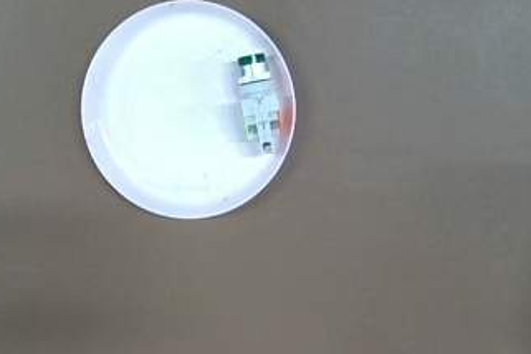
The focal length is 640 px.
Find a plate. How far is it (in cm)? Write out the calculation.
Location: (169, 144)
Edge pixels: (188, 0), (188, 217)
Size in pixels = 217 − 0 = 217 px
Real size ≈ 18.7 cm
Distance = focal length × real size / size in pixels = 640 × 18.7 / 217 = 55.2 cm
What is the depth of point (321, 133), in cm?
56.7
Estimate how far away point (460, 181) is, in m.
0.568
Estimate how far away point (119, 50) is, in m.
0.557
